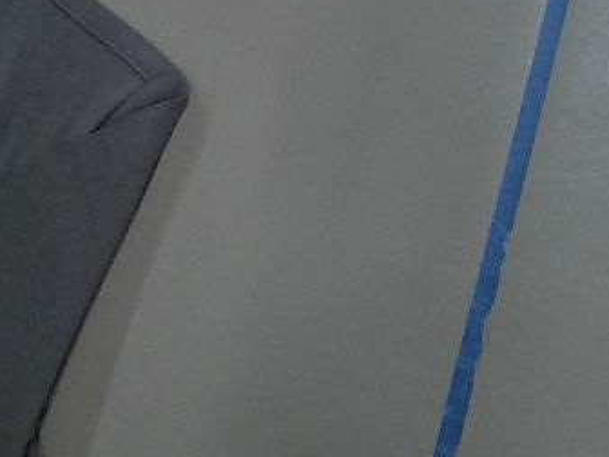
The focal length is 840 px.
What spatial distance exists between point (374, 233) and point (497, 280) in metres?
0.061

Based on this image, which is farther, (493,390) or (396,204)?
(396,204)

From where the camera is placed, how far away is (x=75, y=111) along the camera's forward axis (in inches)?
17.15

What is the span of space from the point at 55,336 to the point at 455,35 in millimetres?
239

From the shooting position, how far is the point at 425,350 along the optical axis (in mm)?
375

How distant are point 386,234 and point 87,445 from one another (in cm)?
16.7

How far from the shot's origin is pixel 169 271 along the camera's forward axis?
409 mm

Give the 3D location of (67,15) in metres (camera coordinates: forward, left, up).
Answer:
(0.447, 0.121, 0.110)

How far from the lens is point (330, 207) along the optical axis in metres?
0.398

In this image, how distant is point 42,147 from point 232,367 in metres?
0.148

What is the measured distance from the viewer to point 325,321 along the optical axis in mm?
388

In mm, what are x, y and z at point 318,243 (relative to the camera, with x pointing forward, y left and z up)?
(396, -7, -7)

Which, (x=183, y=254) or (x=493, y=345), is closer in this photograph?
(x=493, y=345)

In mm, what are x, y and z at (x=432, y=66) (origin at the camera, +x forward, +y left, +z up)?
(401, -62, 79)

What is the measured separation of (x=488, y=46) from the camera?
0.397 m

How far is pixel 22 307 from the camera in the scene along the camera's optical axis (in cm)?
42.1

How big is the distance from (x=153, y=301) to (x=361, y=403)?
110mm

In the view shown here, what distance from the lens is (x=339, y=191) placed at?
1.307ft

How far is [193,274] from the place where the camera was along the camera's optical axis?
40.6 centimetres

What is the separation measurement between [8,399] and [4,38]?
0.601 feet

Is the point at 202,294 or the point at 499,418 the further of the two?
the point at 202,294
